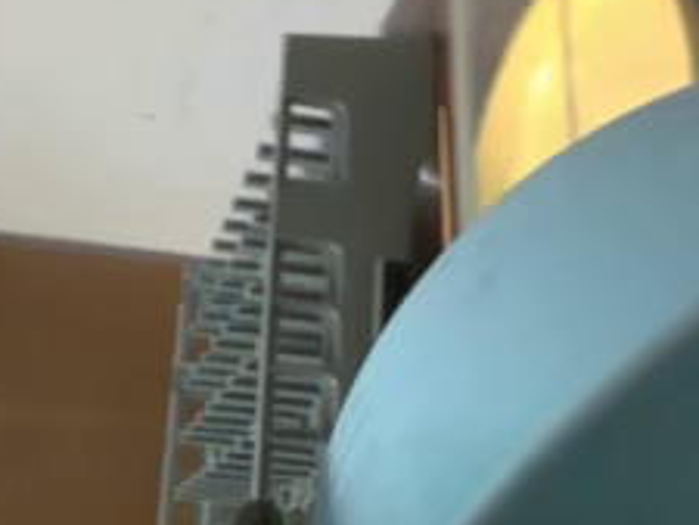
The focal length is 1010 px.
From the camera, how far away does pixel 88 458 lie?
3.813 ft

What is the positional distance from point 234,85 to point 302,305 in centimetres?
36.1

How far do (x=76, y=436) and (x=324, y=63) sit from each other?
0.69m

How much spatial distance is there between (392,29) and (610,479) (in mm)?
658

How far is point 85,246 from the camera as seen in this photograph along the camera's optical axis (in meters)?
1.24

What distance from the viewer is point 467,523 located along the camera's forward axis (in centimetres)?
7.0

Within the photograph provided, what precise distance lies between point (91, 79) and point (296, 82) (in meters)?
0.34

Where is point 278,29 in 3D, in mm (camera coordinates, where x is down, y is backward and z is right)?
(-187, -801, -58)

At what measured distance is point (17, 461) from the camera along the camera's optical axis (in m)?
1.14

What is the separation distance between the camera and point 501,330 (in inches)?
3.42

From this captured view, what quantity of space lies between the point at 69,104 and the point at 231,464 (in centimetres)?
38.1

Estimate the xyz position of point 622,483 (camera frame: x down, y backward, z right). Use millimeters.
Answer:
(27, -129, 34)

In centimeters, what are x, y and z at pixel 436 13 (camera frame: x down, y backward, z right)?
(-16.4, -66.2, 5.7)

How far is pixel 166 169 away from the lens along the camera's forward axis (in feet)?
3.43

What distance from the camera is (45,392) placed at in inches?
46.16

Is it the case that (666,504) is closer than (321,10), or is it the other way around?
(666,504)

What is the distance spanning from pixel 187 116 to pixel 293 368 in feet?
1.42

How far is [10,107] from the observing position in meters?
0.95

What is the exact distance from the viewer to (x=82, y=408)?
117.7cm
